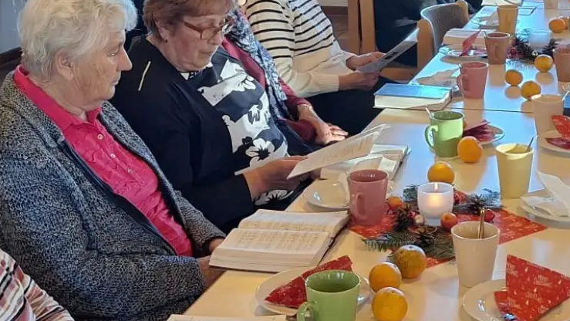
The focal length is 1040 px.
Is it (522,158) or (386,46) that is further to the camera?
(386,46)

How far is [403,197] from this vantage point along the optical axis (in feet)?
7.04

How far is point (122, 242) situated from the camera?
2.13 metres

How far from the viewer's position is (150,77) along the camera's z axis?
2597 millimetres

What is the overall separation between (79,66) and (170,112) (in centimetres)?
52

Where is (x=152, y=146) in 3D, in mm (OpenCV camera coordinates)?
(-320, -34, 2591)

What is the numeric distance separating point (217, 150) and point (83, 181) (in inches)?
27.0

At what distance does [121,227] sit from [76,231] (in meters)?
0.13

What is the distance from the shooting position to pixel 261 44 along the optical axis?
332 cm

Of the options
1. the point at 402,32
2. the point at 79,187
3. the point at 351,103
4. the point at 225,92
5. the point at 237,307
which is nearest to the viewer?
the point at 237,307

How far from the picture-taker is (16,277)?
183 cm

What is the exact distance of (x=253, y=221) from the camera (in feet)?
6.72

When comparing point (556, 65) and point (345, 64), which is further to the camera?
point (345, 64)

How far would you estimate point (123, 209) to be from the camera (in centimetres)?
215

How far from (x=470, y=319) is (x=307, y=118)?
1747 millimetres

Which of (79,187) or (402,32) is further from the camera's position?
(402,32)

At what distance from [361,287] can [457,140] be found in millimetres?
781

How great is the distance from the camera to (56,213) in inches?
78.3

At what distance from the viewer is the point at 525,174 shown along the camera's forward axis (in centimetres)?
210

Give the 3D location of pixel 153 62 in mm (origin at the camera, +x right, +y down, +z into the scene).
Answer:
(-321, -242, 2618)

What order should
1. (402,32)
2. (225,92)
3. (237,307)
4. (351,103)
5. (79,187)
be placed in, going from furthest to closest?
(402,32) → (351,103) → (225,92) → (79,187) → (237,307)

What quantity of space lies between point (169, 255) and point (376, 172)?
0.47 m

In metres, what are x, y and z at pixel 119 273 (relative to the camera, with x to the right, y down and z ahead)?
(-0.31, 0.22, 2.06)
